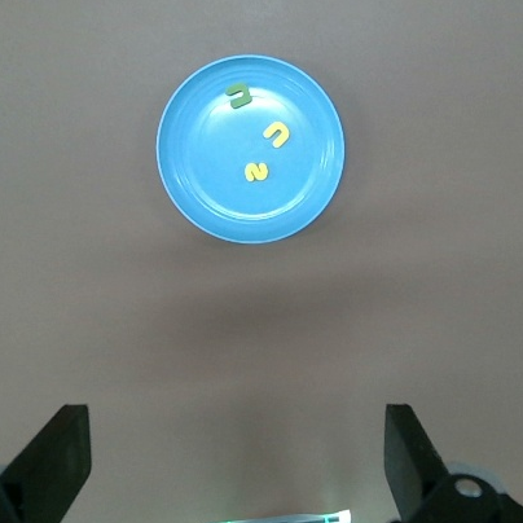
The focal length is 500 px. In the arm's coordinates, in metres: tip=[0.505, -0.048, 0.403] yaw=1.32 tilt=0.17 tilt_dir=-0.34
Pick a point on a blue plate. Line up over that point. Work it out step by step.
Blue plate: pixel (250, 184)
Going straight down, the gripper lands at: (266, 191)
Offset right in the image: about -0.018 m
Offset up in the image: about 0.008 m
Image right, in the arm's axes = (cos(yaw), sin(yaw)) = (cos(1.32), sin(1.32)) = (0.248, 0.969)
Image up, in the arm's axes = (-sin(yaw), cos(yaw)) = (-0.969, 0.248)
Move = offset right * image right + offset up * image up = -0.018 * (0.248, 0.969) + 0.008 * (-0.969, 0.248) = (-0.012, -0.015) m
Target = tip + move = (0.505, -0.048) + (-0.012, -0.015) = (0.493, -0.063) m
Distance to move = sqrt((-0.012)^2 + (-0.015)^2) = 0.019 m
Lined up already (within 0.02 m)? 0.019 < 0.02, so yes
